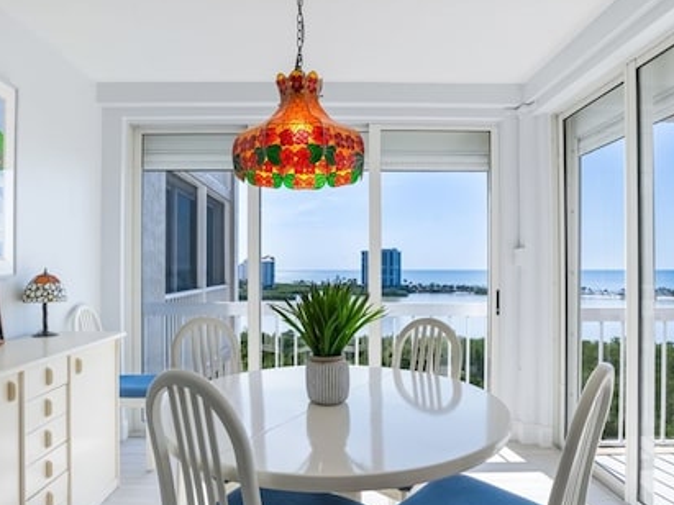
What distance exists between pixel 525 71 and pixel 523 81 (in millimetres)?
176

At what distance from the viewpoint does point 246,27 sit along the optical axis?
2.74m

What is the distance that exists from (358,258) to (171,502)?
8.72 ft

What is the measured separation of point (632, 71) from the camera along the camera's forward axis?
257 centimetres

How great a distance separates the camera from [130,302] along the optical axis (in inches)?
147

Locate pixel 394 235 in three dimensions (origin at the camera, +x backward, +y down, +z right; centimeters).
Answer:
(-379, -13, 44)

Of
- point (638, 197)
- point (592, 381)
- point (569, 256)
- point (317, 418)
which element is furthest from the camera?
point (569, 256)

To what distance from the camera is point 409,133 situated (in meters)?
3.81

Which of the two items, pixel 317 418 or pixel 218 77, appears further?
pixel 218 77

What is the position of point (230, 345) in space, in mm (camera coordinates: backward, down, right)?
(-2555, 487, -556)

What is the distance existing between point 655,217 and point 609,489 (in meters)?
1.54

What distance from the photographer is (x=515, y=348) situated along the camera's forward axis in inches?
140

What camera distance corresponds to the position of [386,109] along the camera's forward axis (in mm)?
3621

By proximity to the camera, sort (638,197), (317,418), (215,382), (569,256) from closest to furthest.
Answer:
(317,418) → (215,382) → (638,197) → (569,256)

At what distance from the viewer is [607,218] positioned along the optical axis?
2.88 m

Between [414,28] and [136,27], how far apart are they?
4.95ft

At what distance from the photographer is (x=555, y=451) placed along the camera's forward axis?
3286 mm

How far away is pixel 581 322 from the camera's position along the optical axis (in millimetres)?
3154

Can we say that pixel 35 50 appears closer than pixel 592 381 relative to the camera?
No

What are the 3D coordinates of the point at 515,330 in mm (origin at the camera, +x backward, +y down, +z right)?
(-3575, 573, 1305)

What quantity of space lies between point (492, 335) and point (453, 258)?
2.15ft

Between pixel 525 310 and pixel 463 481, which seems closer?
pixel 463 481

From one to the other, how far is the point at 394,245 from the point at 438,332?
140 centimetres
